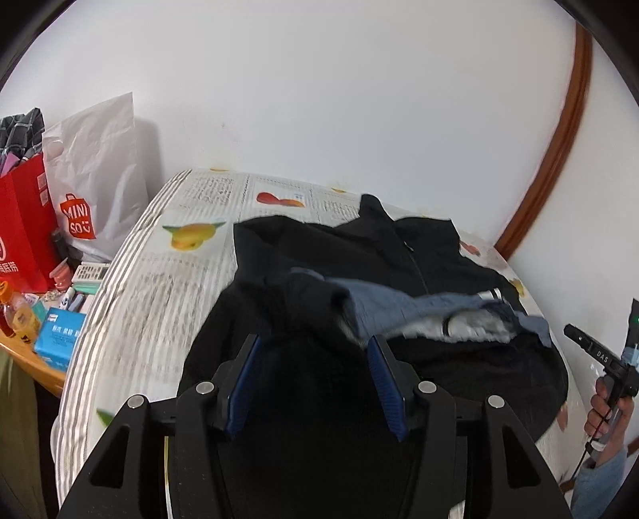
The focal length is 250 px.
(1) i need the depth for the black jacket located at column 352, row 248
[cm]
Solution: The depth is 30.5 cm.
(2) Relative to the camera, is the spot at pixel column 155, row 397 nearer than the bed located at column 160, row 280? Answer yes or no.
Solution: yes
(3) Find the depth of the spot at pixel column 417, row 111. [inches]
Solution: Its depth is about 14.9 in.
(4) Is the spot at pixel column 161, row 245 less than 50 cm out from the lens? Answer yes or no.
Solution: yes
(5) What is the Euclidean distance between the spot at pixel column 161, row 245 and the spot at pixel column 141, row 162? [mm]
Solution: About 274 mm.
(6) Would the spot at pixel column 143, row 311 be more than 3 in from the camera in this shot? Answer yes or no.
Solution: yes
